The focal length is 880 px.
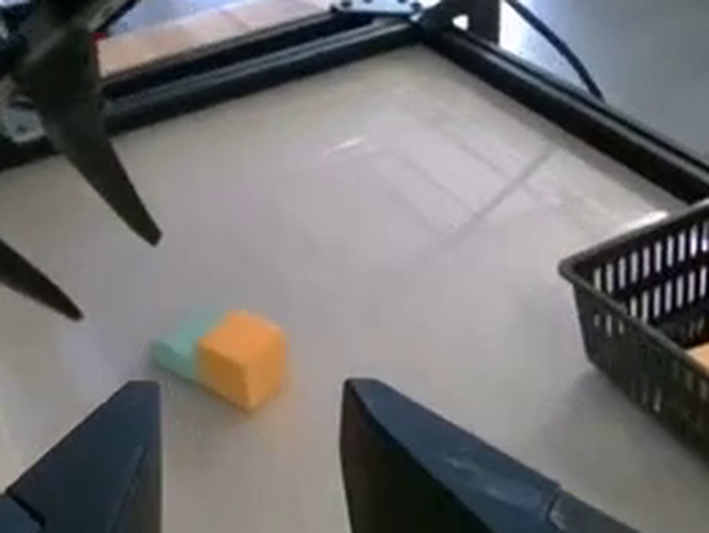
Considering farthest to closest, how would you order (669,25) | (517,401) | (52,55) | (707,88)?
(669,25) → (707,88) → (517,401) → (52,55)

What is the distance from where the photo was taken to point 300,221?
0.520m

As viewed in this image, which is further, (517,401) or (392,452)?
(517,401)

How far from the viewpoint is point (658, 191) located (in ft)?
1.732

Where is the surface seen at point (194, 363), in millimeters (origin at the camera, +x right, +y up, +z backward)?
(-76, -45, -411)

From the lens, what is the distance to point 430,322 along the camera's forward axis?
0.448m

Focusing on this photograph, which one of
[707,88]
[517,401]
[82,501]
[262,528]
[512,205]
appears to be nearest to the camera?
[82,501]

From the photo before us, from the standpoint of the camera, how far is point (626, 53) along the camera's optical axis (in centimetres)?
248.1

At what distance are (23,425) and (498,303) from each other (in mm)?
240

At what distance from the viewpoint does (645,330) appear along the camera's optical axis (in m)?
0.366

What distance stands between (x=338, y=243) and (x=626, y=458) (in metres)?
0.192

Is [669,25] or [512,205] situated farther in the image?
[669,25]

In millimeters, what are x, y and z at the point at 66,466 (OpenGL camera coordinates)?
(-26, -18, -75)

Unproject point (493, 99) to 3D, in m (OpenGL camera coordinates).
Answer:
(0.090, 0.112, -0.622)

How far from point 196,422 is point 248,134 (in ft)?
0.867

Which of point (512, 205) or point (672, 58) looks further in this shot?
point (672, 58)

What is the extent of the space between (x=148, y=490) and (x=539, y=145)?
1.696 ft

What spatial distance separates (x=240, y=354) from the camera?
1.284ft

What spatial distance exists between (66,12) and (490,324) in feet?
0.815

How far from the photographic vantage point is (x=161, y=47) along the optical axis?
0.702 m

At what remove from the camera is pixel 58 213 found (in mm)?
541

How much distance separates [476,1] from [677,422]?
41.2cm

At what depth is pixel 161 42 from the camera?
2.351 ft
